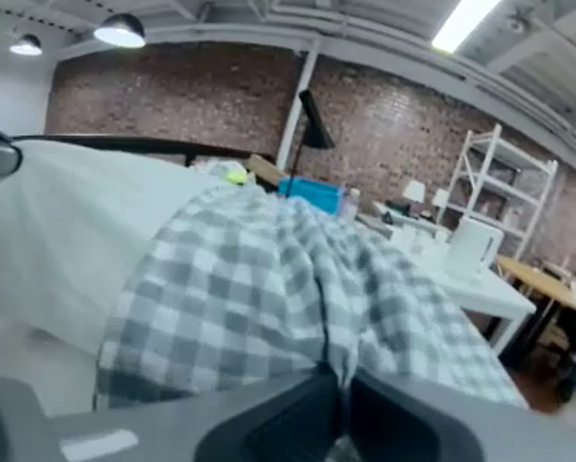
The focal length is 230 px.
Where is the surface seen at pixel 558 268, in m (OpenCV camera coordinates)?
(3.906, 0.445, 1.953)

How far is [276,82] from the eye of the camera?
2.807 m

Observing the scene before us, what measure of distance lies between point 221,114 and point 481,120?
3397 mm

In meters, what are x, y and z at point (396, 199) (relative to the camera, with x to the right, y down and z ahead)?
(1.344, -0.426, 2.712)

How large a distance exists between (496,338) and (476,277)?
280 millimetres

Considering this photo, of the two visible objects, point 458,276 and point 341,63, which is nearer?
point 458,276

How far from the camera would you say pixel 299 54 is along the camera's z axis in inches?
104.67

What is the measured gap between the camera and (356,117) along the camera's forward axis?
264.6 centimetres

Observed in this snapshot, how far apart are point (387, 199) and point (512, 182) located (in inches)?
71.74

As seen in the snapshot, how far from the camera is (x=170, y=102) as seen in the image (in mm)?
3237

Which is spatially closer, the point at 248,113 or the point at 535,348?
the point at 535,348

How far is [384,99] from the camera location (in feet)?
8.234

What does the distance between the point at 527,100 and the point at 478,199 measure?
1405 mm

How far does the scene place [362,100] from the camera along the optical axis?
2582mm

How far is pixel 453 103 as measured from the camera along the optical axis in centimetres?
227.4

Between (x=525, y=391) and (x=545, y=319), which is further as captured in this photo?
(x=545, y=319)

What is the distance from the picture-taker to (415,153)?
2540 millimetres

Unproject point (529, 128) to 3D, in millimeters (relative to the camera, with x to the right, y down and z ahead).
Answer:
(3058, -1520, 1958)

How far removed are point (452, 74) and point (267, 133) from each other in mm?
2453

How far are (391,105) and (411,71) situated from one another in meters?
0.514

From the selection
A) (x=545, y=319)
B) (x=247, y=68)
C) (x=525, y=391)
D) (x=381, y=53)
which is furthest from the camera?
(x=247, y=68)

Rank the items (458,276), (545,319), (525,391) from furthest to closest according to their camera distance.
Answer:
(545,319), (525,391), (458,276)

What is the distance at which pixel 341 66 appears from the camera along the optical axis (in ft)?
8.405
